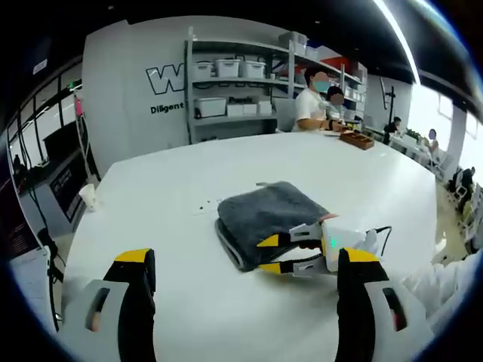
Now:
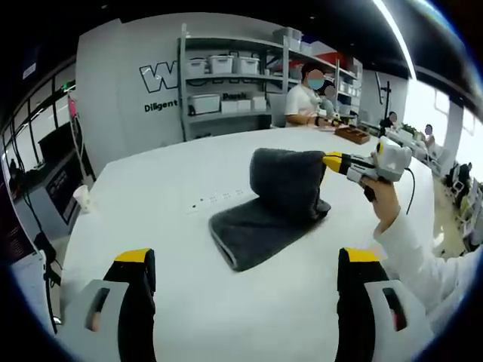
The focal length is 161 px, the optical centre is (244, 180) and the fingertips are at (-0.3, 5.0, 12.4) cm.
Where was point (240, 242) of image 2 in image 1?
[247, 244]
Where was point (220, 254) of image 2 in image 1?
[226, 255]
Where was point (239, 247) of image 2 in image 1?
[246, 248]
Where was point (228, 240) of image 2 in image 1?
[234, 241]
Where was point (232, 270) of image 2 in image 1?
[237, 270]
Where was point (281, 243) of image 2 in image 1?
[286, 244]
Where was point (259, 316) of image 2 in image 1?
[262, 316]
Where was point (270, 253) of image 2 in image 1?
[276, 254]
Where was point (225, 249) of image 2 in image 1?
[231, 249]
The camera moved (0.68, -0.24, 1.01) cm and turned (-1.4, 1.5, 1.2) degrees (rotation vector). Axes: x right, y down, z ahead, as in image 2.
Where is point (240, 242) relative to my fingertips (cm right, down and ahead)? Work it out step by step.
Match in image 1: (247, 244)
Lens distortion: small
With the camera's turn undone = (247, 244) rotated by (1.4, -1.5, -1.2) degrees = (244, 239)
Parallax in x = 244 − 240 = 4 px, too small to triangulate
Depth by eye ≈ 31.9 cm
Right of the camera ≈ -0.8 cm
Down from the camera ≈ 13.0 cm
From the fingertips = (right, down, depth) − fingertips = (-0.8, 13.0, 31.9) − (-0.3, 5.0, 12.4) = (-0.5, 8.0, 19.5) cm
Between the fingers? no
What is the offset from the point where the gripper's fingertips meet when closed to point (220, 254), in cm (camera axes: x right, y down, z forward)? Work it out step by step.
Match in image 1: (226, 255)
Lens distortion: small
With the camera's turn undone = (226, 255) rotated by (1.4, -1.5, -1.2) degrees = (223, 251)
Parallax in x = 223 − 220 = 3 px, too small to triangulate
Depth by eye ≈ 30.6 cm
Right of the camera ≈ -5.0 cm
Down from the camera ≈ 15.3 cm
From the fingertips = (right, down, depth) − fingertips = (-5.0, 15.3, 30.6) − (-0.3, 5.0, 12.4) = (-4.7, 10.3, 18.2) cm
Between the fingers? no
